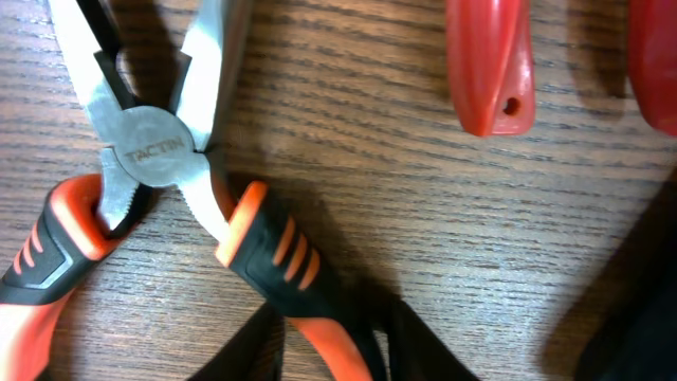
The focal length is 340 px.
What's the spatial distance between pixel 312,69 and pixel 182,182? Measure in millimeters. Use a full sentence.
Going straight from pixel 312,69 to pixel 182,182 covers 37 mm.

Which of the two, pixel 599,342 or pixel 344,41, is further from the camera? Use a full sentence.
Given pixel 599,342 and pixel 344,41, the farther one from the lens is pixel 599,342.

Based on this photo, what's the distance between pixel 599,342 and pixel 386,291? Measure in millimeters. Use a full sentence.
The distance of pixel 599,342 from pixel 386,291 is about 62 mm.

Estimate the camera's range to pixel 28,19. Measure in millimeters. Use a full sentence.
Pixel 28,19 is at a depth of 71 mm.

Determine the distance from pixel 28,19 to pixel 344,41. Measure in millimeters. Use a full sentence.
As the crow flies, pixel 28,19 to pixel 344,41 is 67 mm.

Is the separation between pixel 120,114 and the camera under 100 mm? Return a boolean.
true

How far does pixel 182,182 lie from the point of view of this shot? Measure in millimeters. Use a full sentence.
Measured from the camera, pixel 182,182 is 71 mm away.

